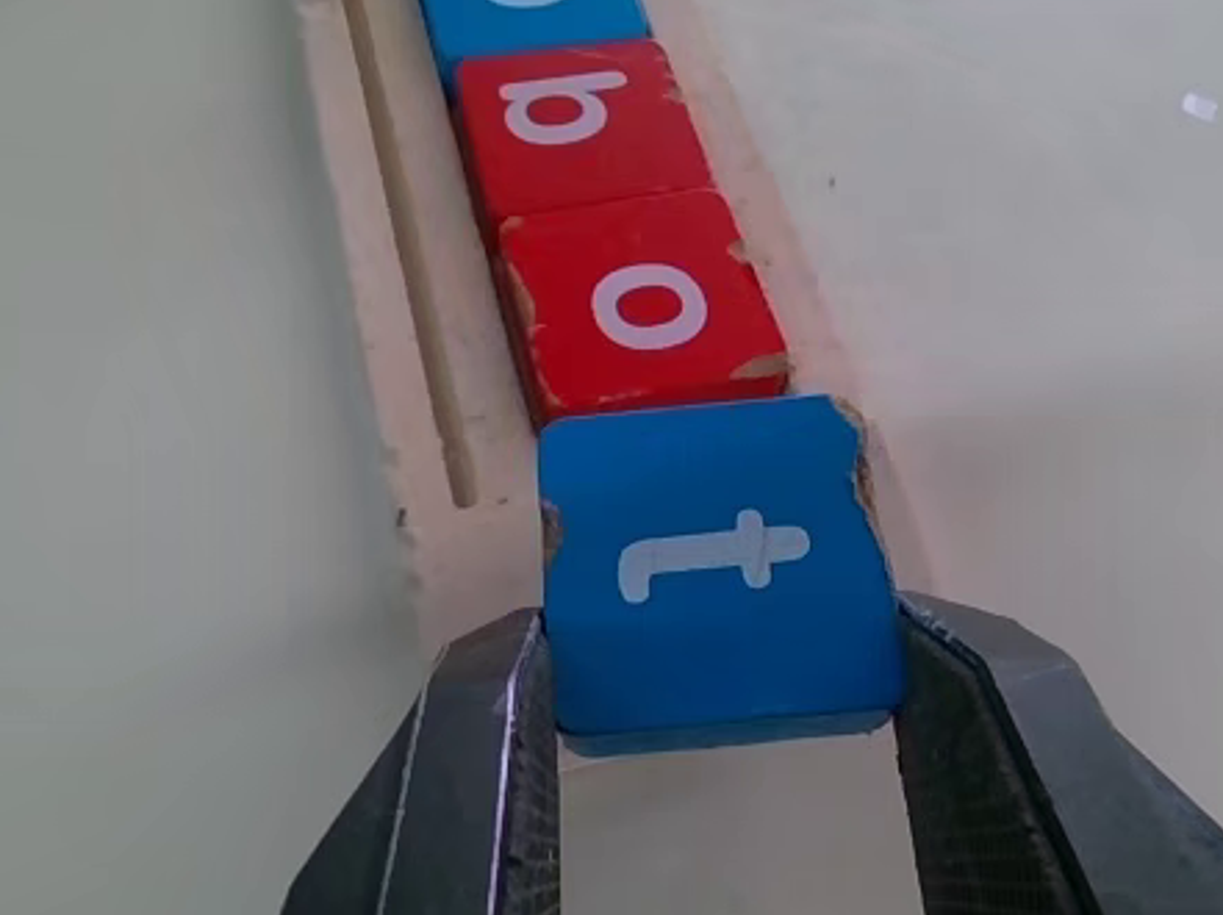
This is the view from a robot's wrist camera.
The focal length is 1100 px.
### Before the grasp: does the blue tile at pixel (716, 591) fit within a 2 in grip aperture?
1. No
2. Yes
2

